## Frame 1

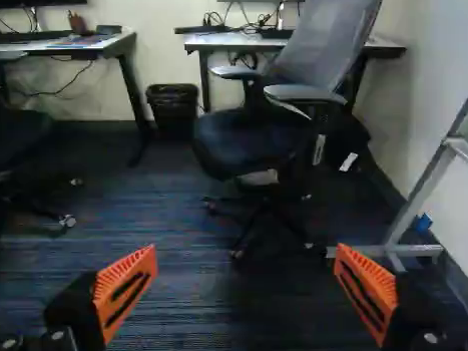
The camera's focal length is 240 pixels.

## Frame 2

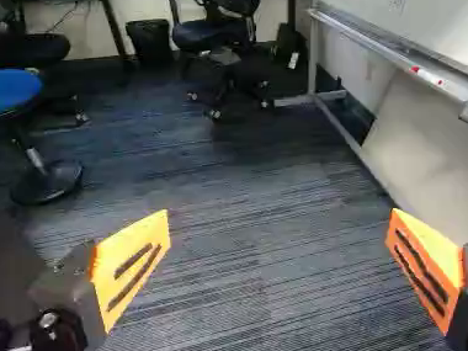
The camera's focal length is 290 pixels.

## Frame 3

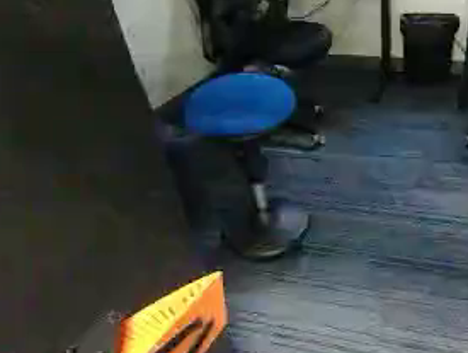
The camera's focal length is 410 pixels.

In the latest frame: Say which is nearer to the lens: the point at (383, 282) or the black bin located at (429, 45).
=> The point at (383, 282), I think.
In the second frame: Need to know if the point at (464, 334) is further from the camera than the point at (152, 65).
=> nope
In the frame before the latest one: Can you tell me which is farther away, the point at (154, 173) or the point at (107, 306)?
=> It's the point at (154, 173).
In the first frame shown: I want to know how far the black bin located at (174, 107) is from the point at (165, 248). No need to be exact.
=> ~112 centimeters
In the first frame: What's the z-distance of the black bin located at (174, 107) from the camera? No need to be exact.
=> The black bin located at (174, 107) sits about 187 centimeters away.
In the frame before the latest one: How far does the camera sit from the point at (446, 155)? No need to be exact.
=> Somewhere near 95 centimeters.
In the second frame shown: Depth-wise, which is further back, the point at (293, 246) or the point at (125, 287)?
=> The point at (293, 246).
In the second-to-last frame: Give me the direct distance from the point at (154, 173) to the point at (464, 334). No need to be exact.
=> I'd say 162 centimeters.
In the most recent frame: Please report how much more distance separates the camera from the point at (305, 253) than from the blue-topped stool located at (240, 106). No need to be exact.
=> I'd say 22 centimeters.
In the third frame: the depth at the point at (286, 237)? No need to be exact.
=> The camera is 140 centimeters from the point at (286, 237).
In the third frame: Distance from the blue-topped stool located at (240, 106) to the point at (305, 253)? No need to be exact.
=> About 56 centimeters, straight-line.
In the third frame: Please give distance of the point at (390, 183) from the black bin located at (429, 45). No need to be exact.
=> Just about 123 centimeters.
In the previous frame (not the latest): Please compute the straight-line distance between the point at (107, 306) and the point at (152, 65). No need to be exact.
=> 307 centimeters
